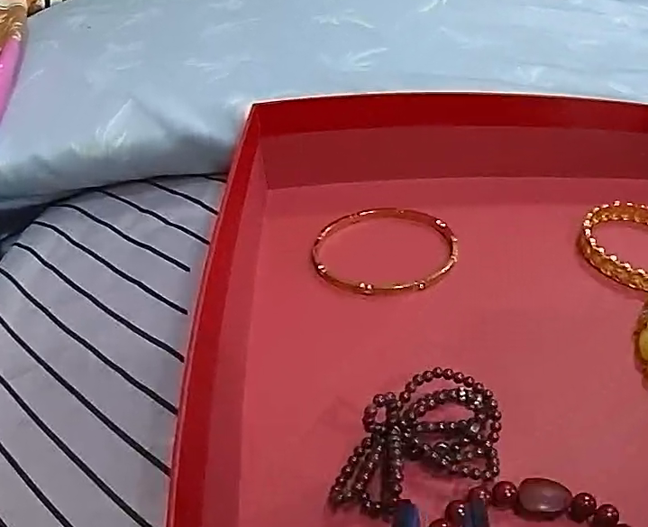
Answer this for the image: the spot at pixel (145, 299) closer to the camera than the spot at pixel (262, 363)?
[1] Yes
[2] No

2

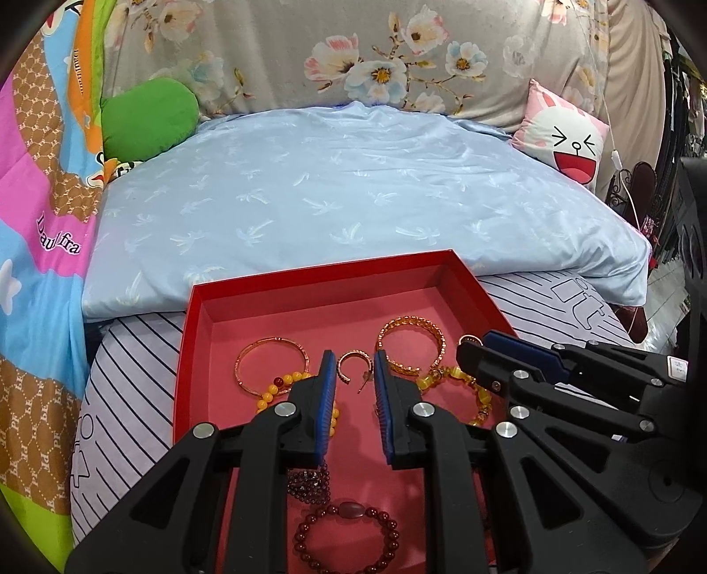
Answer this for the image: the spot at pixel (193, 238) closer to the camera than the spot at pixel (568, 414)?
[1] No
[2] Yes

1

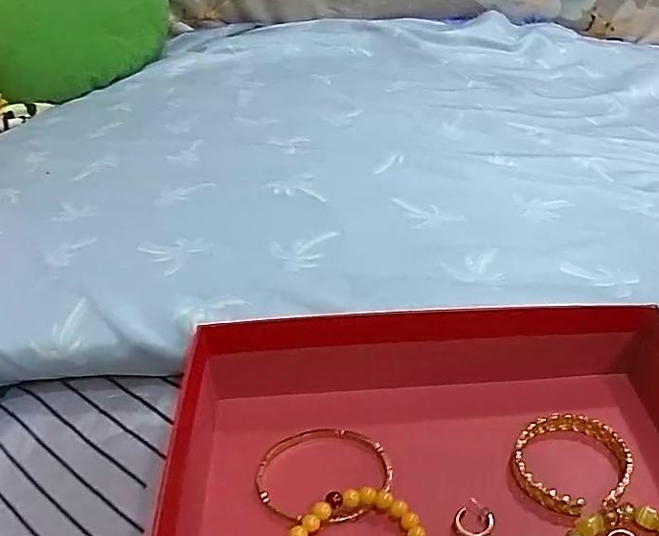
Answer this for the image: the spot at pixel (390, 346) closer to the camera than the spot at pixel (376, 266)?
[1] Yes
[2] No

1

